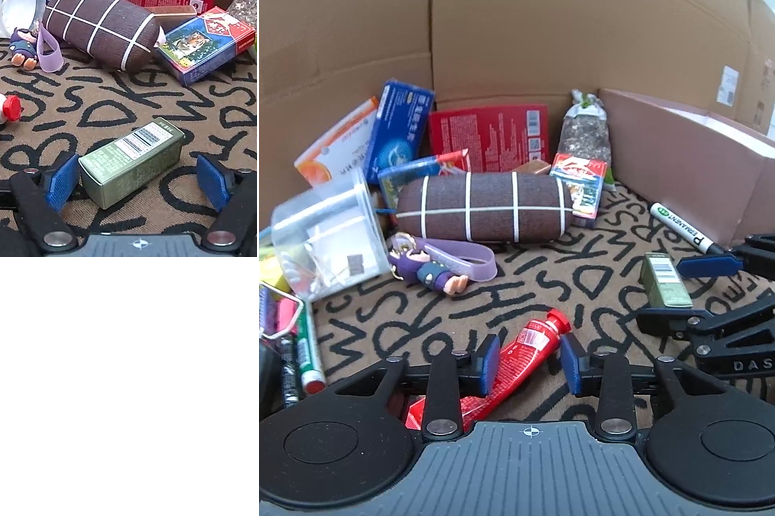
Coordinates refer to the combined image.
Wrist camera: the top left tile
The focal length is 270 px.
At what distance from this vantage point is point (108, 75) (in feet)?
0.811

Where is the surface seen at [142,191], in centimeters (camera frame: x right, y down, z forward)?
(0.8, 3.7, 16.0)

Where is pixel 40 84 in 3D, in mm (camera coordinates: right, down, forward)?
(-78, -38, 236)

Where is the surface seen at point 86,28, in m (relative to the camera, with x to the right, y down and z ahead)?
(-0.040, -0.092, 0.244)

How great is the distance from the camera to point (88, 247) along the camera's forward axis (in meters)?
0.059

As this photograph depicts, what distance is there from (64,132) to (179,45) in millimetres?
138

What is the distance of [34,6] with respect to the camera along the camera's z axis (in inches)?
12.85

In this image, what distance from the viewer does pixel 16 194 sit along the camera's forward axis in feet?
0.269

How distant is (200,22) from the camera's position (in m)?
0.265

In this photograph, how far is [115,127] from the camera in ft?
0.656

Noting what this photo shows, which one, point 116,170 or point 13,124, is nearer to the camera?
point 116,170

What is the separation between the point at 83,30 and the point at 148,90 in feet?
0.276

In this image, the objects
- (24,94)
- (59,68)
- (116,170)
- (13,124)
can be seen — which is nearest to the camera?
(116,170)

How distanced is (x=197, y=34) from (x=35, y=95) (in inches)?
6.44

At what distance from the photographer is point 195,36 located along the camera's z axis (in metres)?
0.255

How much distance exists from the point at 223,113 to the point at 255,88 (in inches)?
2.28

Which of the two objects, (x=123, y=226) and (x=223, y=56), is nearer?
(x=123, y=226)

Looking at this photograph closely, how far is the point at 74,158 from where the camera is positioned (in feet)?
0.451

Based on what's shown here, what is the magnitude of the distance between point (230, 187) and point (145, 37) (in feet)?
0.522

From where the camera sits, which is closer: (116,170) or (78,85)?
(116,170)

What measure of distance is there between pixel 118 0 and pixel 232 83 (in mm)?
133

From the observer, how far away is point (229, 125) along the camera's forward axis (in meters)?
0.204

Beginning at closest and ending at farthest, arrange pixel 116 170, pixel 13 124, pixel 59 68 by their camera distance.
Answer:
pixel 116 170 → pixel 13 124 → pixel 59 68
